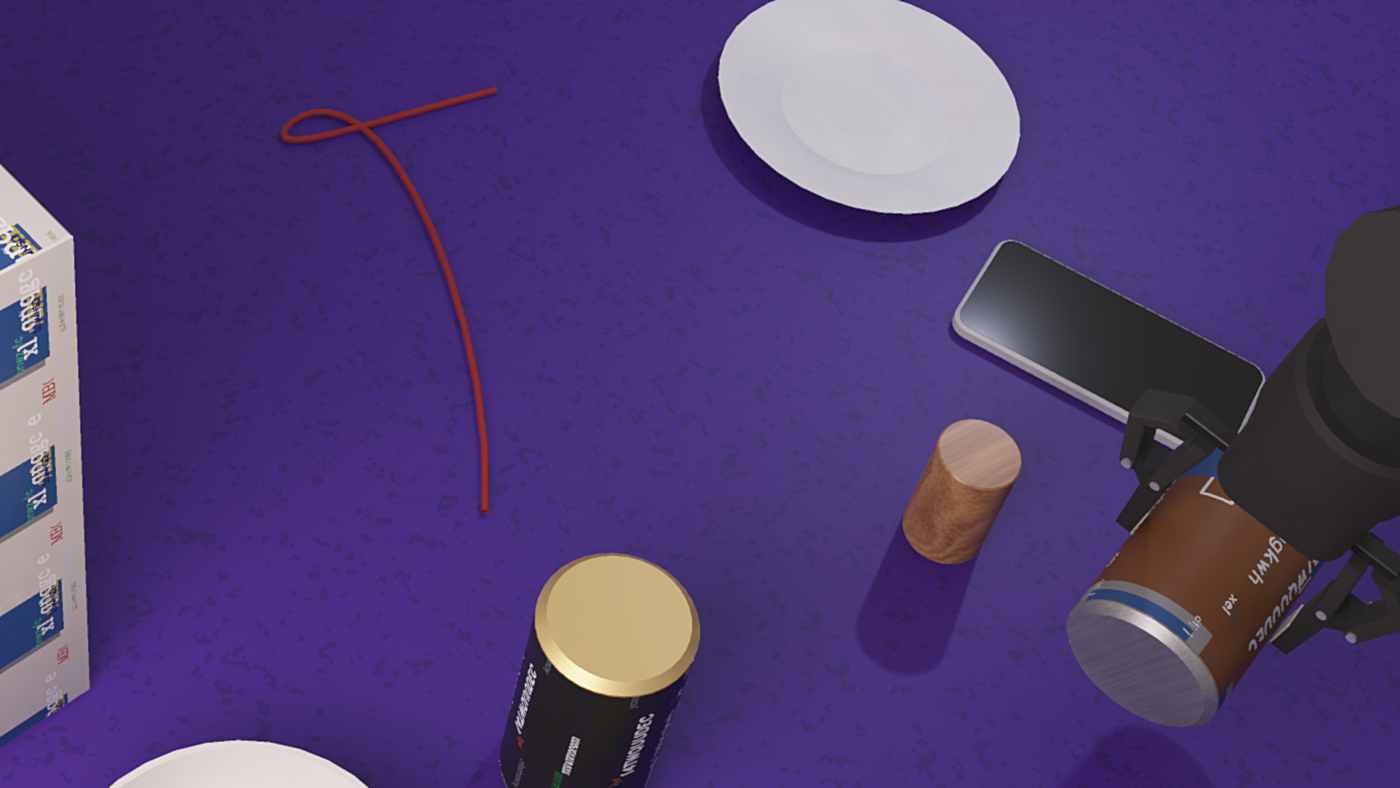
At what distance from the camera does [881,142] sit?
1248mm

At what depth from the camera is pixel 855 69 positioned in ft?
4.201

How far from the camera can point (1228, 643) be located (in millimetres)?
941

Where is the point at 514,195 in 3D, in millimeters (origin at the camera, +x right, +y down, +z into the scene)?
(-97, -104, 1177)

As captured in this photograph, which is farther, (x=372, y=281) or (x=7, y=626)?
(x=372, y=281)

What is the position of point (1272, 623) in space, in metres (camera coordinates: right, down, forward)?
(0.245, 0.098, 0.964)

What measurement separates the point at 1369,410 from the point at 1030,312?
39.5cm

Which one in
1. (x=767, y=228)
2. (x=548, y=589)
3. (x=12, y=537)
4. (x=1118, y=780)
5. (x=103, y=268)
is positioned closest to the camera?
(x=12, y=537)

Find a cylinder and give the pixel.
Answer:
(961, 491)

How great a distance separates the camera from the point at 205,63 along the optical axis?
1.191 m

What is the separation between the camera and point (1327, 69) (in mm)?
1368

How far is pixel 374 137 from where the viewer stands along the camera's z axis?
3.864 ft

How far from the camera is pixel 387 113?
1.195 metres

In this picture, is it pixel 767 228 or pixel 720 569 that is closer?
pixel 720 569

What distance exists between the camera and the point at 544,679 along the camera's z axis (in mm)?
883

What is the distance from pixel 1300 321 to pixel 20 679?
702mm

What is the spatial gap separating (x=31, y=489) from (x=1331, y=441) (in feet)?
1.543

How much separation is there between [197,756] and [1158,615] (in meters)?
0.395

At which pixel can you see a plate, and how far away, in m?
[869, 103], 1.266 m
